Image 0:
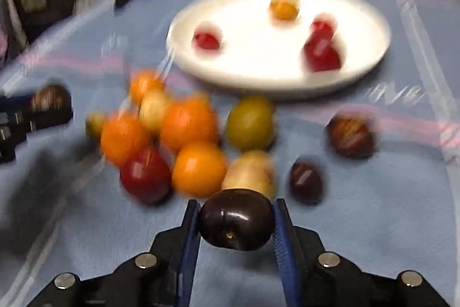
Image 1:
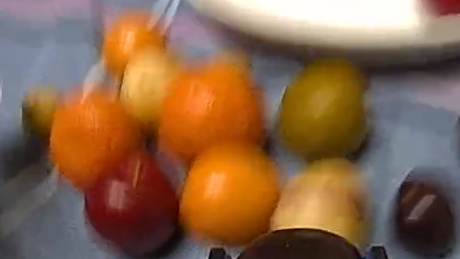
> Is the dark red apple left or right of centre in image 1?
Left
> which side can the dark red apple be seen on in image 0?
Left
